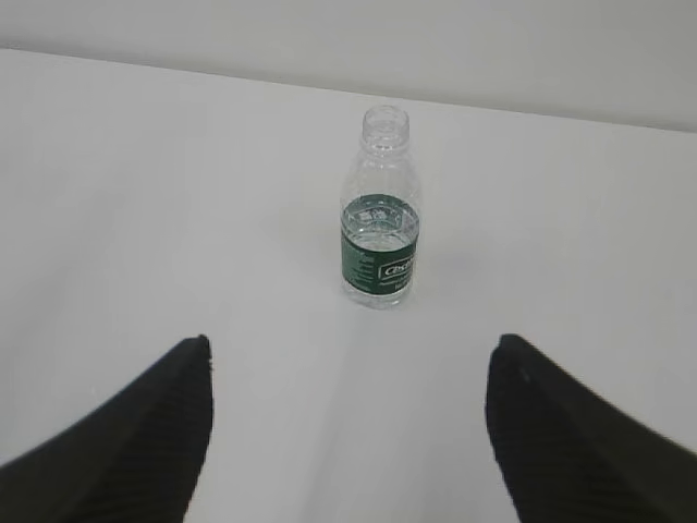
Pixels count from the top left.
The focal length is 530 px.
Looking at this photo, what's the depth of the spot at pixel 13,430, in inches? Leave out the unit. 15.0
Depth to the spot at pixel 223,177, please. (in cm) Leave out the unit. 54.7
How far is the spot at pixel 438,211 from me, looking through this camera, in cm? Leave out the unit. 51.1
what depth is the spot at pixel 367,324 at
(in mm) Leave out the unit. 431
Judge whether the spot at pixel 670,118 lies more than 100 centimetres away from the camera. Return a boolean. false
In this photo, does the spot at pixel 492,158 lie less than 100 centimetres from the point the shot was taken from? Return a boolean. true
